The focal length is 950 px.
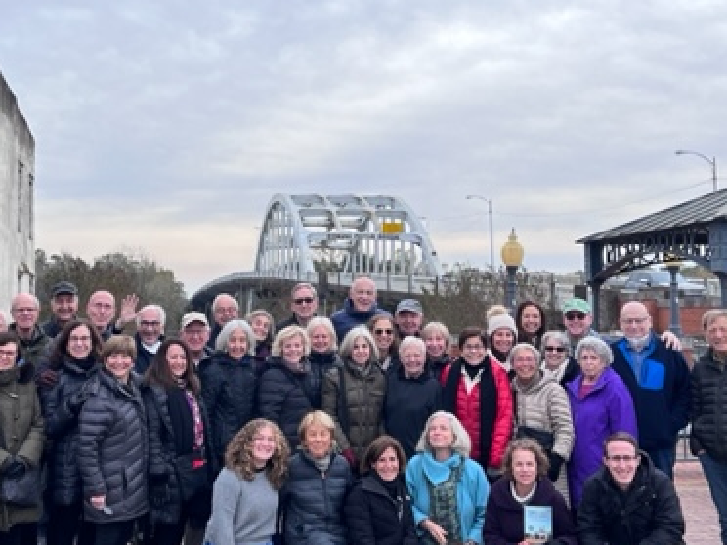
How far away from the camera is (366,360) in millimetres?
6235

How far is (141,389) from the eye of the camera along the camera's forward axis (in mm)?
5717

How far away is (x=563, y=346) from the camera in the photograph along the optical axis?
6.40m

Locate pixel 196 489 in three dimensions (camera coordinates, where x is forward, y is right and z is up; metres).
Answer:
(5.79, -1.03, -1.33)

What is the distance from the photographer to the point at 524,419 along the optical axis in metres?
6.14

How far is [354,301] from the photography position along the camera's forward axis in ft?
25.0

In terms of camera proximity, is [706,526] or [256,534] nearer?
[256,534]

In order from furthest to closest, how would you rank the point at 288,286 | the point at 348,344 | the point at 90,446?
the point at 288,286, the point at 348,344, the point at 90,446

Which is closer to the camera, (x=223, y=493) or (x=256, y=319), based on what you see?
(x=223, y=493)

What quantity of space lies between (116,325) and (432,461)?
2844mm

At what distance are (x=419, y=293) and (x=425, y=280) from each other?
6957mm

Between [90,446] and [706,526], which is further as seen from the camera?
[706,526]

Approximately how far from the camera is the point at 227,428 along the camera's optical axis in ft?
20.2

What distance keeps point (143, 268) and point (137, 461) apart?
215ft

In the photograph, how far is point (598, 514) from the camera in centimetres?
547

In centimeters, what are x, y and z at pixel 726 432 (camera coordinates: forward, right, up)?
(599, 218, -97)

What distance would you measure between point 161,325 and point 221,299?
1.14m

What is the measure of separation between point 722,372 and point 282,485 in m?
2.81

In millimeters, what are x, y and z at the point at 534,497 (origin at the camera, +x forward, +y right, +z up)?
(5545, 965, -1279)

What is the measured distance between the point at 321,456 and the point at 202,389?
103 cm

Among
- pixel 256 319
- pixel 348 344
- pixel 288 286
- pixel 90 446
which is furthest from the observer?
pixel 288 286

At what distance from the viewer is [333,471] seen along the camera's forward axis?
5620 mm

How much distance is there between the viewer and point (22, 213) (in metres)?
36.3
